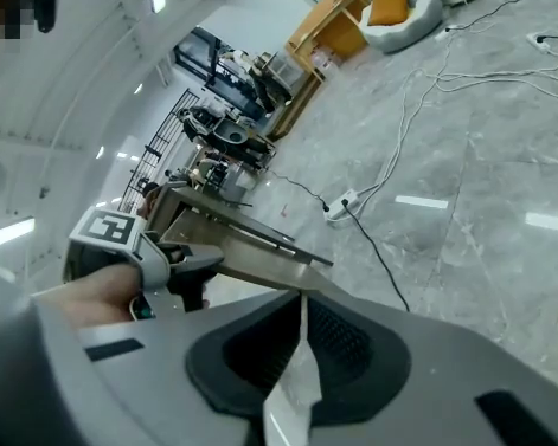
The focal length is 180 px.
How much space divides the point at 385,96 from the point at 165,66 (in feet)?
25.251

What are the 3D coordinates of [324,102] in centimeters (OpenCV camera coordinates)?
(56.9, -162.1, 203.0)

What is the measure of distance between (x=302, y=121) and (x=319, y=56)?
3.952ft

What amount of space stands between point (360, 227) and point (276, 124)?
9.330 feet

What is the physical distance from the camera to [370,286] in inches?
25.04

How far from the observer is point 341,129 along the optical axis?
132.7cm

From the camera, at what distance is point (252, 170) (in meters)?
2.995

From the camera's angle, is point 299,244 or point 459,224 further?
point 299,244

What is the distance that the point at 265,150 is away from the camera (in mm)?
2805

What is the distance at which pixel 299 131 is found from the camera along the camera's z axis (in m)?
2.276

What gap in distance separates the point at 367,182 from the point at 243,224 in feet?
2.191

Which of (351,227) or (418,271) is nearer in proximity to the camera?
(418,271)

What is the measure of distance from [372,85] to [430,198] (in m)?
1.333

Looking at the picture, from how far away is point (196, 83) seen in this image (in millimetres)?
5305

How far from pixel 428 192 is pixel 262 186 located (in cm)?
214.7

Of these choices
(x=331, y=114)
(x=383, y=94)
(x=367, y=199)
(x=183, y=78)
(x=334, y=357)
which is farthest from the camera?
(x=183, y=78)

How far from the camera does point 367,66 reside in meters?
1.413

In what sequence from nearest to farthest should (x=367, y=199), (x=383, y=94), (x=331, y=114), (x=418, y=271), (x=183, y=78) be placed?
(x=418, y=271) → (x=367, y=199) → (x=383, y=94) → (x=331, y=114) → (x=183, y=78)

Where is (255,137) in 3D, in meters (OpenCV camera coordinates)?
(-0.419, -1.394, 2.770)

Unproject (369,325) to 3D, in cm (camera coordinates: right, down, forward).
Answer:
(3.7, 4.5, 6.6)

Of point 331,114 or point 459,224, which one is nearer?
point 459,224

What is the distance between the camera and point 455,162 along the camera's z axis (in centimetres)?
47.0

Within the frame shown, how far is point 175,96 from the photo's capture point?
5169mm
